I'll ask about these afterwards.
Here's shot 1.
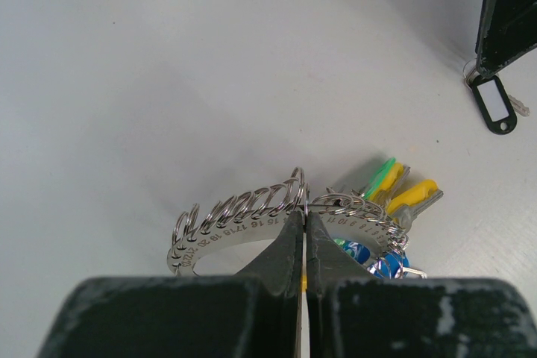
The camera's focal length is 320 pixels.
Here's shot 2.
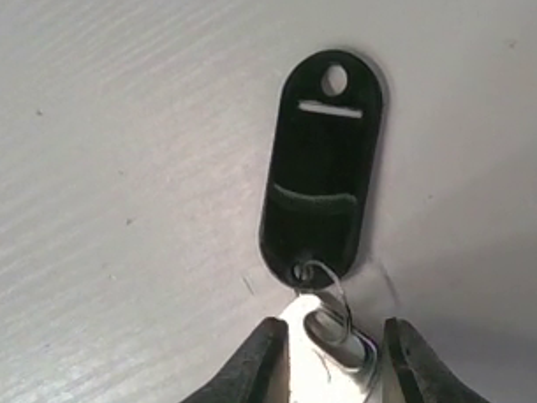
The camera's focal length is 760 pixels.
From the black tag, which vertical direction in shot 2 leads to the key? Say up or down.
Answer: down
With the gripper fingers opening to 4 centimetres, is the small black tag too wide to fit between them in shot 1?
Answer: no
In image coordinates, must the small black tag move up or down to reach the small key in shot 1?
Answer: down
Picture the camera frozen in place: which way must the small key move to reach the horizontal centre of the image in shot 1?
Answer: left
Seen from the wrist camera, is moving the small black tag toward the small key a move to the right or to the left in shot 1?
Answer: left
